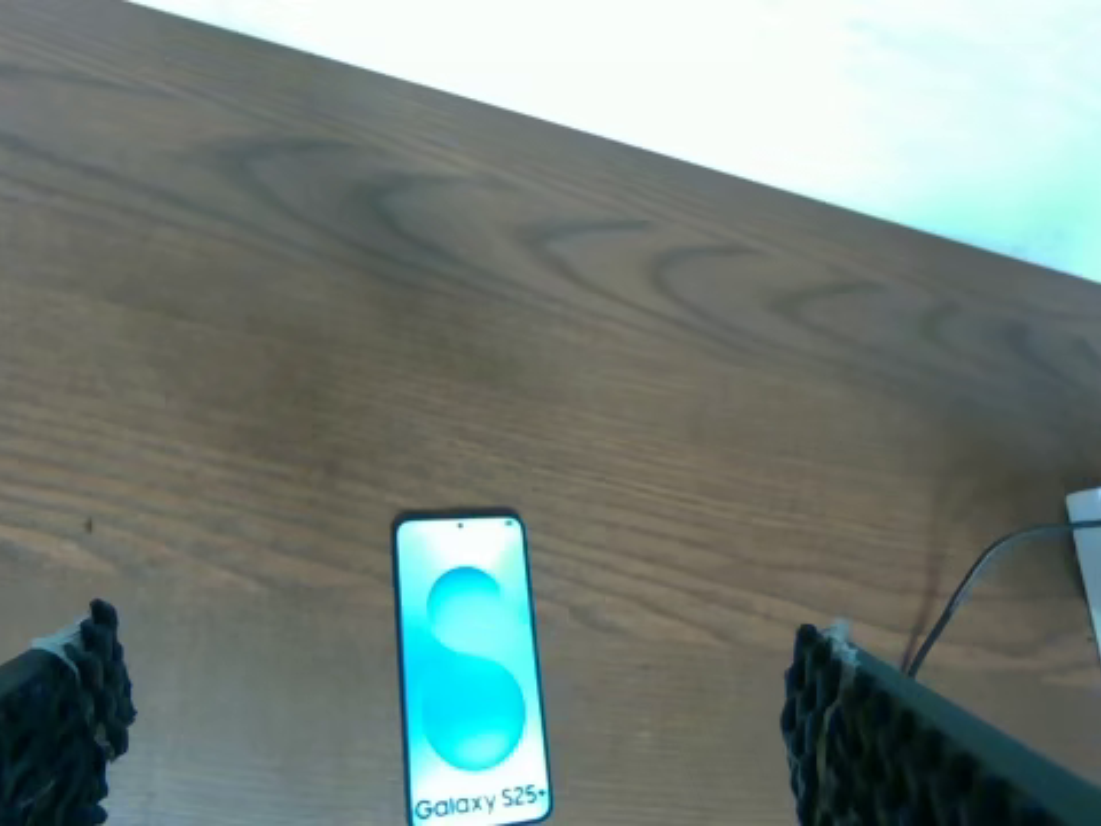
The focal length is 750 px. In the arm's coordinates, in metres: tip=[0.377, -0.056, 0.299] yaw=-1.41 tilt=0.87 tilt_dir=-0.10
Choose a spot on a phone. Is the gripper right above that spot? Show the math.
Phone: at (475, 753)
Going straight down, the gripper lands at: (279, 698)
Error right in the picture ≈ 0.099 m
Error up in the picture ≈ -0.024 m
Picture right, in the arm's axes = (cos(yaw), sin(yaw)) = (cos(-1.41), sin(-1.41)) = (0.160, -0.987)
Picture up, in the arm's axes = (-sin(yaw), cos(yaw)) = (0.987, 0.160)
Move = error right × picture right + error up × picture up = 0.099 × (0.160, -0.987) + (-0.024) × (0.987, 0.160) = (-0.008, -0.102) m
Target = tip + move = (0.377, -0.056) + (-0.008, -0.102) = (0.369, -0.158) m
Length of the move = √((-0.008)² + (-0.102)²) = 0.102 m
Lined up (within 0.02 m)? 0.102 ≥ 0.02, so no
